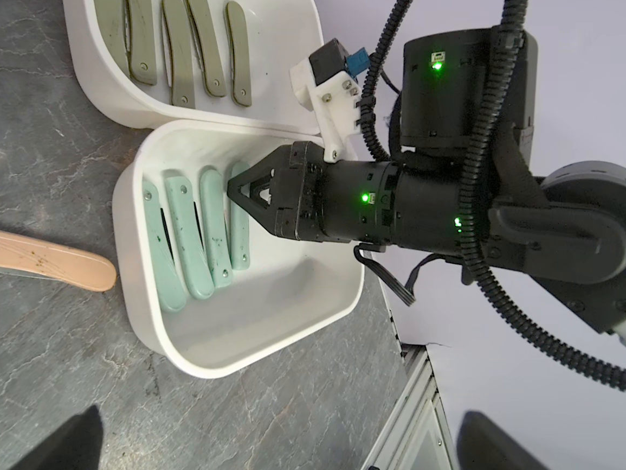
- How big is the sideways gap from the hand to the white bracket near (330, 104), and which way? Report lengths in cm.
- Estimate: 4.2 cm right.
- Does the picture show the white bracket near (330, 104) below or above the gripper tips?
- In the picture, the white bracket near (330, 104) is above the gripper tips.
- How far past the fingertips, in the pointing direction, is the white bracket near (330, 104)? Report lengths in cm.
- Around 18.9 cm forward.
